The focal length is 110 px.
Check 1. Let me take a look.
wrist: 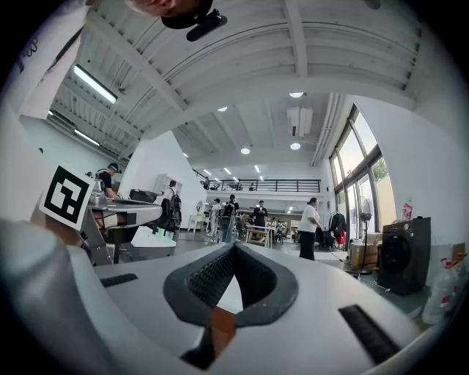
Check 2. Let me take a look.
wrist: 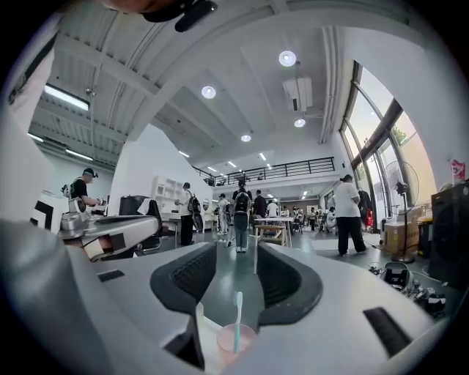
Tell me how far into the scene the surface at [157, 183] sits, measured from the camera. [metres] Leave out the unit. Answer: 2.99
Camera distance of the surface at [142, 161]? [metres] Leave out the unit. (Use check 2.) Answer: 2.68
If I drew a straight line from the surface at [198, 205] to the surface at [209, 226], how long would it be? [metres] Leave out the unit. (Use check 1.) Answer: 1.17
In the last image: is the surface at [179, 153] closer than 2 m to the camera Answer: nope
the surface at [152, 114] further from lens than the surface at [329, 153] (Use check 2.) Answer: nope
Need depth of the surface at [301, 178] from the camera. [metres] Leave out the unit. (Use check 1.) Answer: 5.87
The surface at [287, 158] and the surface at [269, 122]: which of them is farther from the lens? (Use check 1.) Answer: surface at [287, 158]
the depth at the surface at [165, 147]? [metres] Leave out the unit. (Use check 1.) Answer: 3.41
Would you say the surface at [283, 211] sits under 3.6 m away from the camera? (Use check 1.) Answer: nope
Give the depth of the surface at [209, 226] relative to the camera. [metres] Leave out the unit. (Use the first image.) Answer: 5.16
